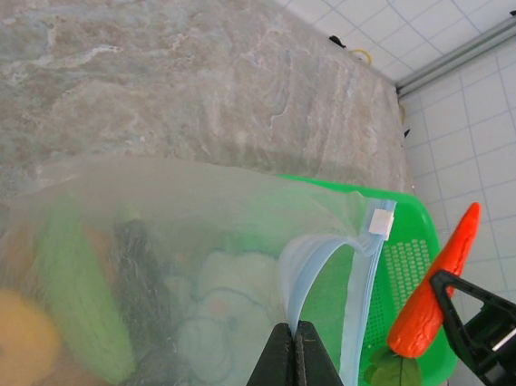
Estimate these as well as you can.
Tell me the actual length of the green toy cucumber seen at (79, 298).
14.5cm.
Along the viewing direction, how far away is the bag seen at (151, 272)?
31.5cm.
what is distance of the green toy cucumber seen at (79, 298) to the camera
28.0cm.
